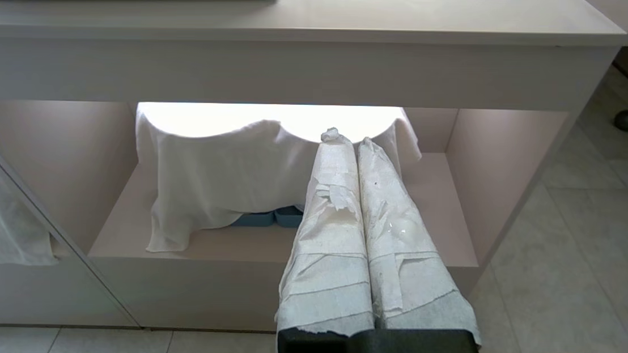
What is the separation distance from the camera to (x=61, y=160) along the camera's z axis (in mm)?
697

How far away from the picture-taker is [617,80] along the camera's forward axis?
1.839m

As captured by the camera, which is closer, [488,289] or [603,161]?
[488,289]

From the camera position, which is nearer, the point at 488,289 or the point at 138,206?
the point at 138,206

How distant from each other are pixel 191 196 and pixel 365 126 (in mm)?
371

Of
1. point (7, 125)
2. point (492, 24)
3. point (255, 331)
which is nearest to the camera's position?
point (492, 24)

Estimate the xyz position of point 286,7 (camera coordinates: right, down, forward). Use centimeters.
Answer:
(-3.2, -19.7, 42.9)

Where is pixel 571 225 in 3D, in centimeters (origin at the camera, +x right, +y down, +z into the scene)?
(92.4, 17.7, 128.6)

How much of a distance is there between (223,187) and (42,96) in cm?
32.6

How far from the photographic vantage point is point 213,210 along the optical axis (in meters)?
0.764

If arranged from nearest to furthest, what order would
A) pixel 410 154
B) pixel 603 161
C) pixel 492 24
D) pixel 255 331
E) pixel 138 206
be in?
pixel 492 24
pixel 410 154
pixel 138 206
pixel 255 331
pixel 603 161

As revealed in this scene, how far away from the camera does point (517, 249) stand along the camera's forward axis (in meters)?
1.227

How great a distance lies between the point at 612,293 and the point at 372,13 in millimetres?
1270

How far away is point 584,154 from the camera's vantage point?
150.7 centimetres

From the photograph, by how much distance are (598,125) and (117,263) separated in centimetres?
194.5

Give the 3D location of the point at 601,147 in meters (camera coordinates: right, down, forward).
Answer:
(1.232, -0.124, 1.533)

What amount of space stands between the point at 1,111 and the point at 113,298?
1.735ft

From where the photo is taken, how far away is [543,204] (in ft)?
4.402

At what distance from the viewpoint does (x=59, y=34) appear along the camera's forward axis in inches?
16.12

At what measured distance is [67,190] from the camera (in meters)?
0.717

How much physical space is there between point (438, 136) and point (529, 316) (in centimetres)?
63.2

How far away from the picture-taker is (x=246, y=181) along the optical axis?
0.716 meters

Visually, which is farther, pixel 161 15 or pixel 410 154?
pixel 410 154
